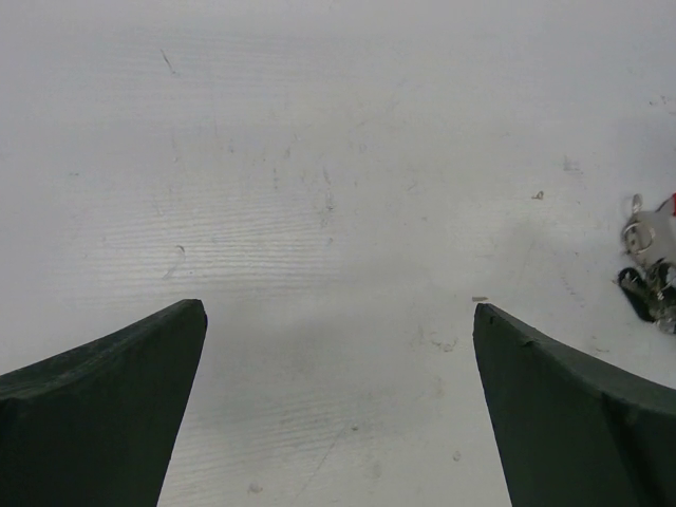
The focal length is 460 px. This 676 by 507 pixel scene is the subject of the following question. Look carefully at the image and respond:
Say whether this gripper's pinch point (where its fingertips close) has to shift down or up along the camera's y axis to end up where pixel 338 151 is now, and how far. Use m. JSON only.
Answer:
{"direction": "up", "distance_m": 0.086}

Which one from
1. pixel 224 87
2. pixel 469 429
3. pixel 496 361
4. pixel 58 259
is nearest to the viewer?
pixel 496 361

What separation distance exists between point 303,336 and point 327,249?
5.8 cm

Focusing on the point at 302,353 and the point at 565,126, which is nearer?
the point at 302,353

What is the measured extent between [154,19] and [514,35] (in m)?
0.255

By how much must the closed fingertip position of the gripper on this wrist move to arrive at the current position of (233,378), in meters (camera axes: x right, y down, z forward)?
(-0.064, 0.058, 0.132)

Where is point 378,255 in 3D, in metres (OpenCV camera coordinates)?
(0.028, 0.001, 0.307)

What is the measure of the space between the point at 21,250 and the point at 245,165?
135 mm

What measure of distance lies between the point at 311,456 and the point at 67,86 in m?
0.268

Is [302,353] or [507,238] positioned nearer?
[302,353]

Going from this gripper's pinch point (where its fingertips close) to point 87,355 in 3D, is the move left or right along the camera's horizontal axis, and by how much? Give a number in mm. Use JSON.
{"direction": "left", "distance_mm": 53}

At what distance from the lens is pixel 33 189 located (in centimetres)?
26.4

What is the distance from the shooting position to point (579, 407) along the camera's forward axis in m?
0.077

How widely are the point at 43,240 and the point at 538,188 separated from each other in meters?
0.329

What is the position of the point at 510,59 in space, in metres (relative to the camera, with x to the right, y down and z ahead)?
(0.131, -0.146, 0.341)

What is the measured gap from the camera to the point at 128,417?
0.102m

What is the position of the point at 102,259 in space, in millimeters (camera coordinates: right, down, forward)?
(-137, 3, 270)

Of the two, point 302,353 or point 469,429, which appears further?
point 469,429

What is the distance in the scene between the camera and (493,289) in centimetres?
32.5

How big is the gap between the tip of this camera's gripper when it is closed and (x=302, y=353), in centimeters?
15.1

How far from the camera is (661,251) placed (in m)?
0.360

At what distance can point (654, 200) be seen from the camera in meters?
0.362

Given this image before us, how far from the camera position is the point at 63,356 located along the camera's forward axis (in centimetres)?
9.6

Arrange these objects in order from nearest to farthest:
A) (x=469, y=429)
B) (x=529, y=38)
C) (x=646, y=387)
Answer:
(x=646, y=387)
(x=469, y=429)
(x=529, y=38)

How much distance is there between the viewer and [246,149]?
0.292m

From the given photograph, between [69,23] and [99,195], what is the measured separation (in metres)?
0.104

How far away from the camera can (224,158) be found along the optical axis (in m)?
0.289
